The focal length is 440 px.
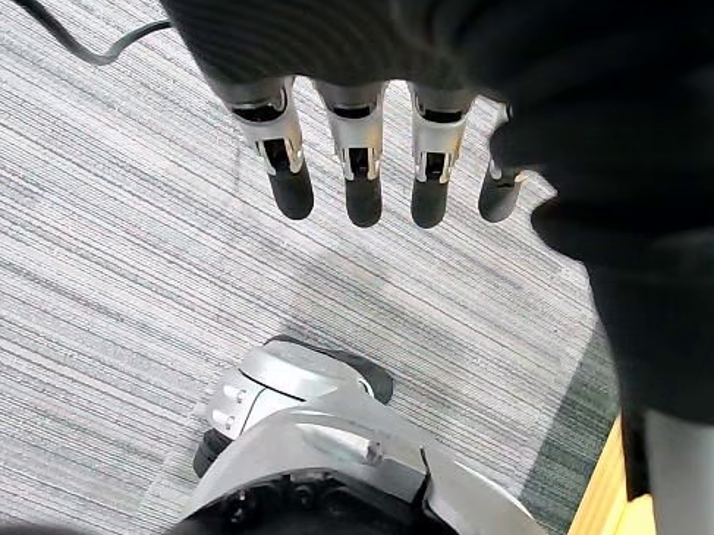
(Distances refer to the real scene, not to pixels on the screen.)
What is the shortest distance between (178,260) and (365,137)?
45.2 centimetres

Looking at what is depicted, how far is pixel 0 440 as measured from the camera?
52.0 centimetres

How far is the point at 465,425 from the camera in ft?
1.946

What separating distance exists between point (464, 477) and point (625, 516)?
0.439m

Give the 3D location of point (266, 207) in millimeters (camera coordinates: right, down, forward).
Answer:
(-113, -76, 588)

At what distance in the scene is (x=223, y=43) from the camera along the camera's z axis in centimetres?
8.9

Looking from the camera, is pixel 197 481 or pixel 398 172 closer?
pixel 197 481

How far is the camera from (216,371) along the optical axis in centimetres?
55.8

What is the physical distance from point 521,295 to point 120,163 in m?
0.548

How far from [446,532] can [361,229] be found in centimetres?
50.6

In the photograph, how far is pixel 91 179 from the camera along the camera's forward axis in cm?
56.3

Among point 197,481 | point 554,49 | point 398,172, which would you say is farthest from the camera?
point 398,172

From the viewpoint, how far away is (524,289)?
2.069 feet

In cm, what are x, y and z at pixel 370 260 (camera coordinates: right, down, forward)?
(2.0, -0.9, 60.0)

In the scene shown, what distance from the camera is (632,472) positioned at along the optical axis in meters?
0.062

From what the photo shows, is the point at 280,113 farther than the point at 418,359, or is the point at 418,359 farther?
the point at 418,359

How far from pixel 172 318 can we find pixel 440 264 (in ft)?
1.144

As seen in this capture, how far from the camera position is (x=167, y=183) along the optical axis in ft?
1.886

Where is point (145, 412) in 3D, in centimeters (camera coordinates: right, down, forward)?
(-24.4, 17.1, 54.3)

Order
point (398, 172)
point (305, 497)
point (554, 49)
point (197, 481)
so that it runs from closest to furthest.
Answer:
point (554, 49)
point (305, 497)
point (197, 481)
point (398, 172)

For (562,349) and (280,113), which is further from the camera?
(562,349)

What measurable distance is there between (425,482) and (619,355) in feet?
0.290

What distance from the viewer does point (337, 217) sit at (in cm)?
60.0
